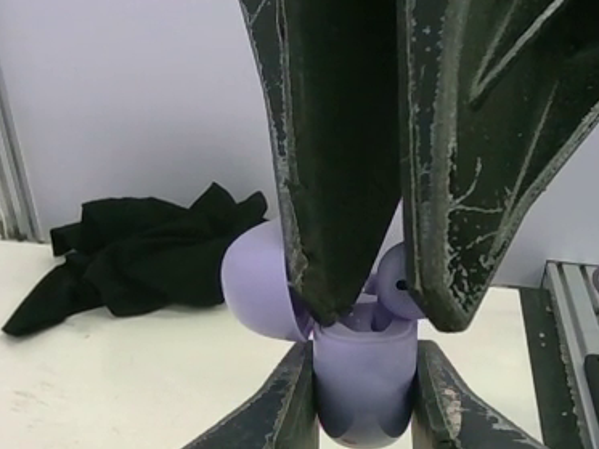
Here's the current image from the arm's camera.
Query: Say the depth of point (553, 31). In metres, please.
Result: That's 0.121 m.
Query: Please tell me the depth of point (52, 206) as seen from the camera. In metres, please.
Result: It's about 0.919 m away.
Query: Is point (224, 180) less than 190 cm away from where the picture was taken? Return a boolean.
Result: true
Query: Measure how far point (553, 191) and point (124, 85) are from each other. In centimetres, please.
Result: 54.9 cm
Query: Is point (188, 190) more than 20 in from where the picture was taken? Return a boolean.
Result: true
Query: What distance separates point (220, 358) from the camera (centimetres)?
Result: Point (220, 358) sits about 62.7 cm away.
